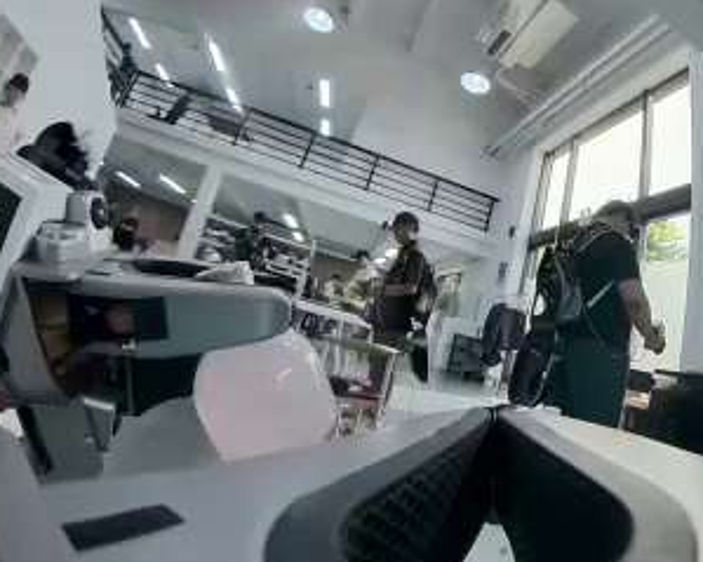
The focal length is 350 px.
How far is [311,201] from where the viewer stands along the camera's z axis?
20.824ft

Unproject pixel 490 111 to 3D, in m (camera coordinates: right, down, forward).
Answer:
(2.768, -3.652, 6.644)

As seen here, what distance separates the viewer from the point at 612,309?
1.386 m

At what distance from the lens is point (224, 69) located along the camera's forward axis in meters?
6.999

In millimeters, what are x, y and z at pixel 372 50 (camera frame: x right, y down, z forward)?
(130, -4648, 6540)

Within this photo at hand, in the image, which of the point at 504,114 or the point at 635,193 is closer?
the point at 635,193

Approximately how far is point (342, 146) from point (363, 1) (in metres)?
2.838

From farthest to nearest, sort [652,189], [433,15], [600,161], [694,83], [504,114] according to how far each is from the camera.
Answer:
[504,114] → [433,15] → [600,161] → [652,189] → [694,83]

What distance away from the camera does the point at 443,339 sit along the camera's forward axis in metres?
6.528

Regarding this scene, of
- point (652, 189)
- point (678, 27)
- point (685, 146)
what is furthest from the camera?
point (652, 189)

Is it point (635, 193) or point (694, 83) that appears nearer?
point (694, 83)

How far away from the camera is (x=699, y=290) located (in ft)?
6.539

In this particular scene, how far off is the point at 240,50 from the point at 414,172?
4.490 metres

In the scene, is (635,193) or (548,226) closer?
(635,193)

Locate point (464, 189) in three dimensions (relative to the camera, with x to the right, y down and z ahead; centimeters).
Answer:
(217.5, -183.2, 670.4)

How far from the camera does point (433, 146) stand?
674.3 centimetres

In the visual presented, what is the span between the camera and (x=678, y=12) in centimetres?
81.0

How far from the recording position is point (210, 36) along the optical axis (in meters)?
6.800

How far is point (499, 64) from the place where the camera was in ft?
17.736

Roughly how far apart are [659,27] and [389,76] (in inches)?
204.58

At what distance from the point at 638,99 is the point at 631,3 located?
4.879ft

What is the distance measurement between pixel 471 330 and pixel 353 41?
6197 mm

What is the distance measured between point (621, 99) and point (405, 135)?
13.635 ft
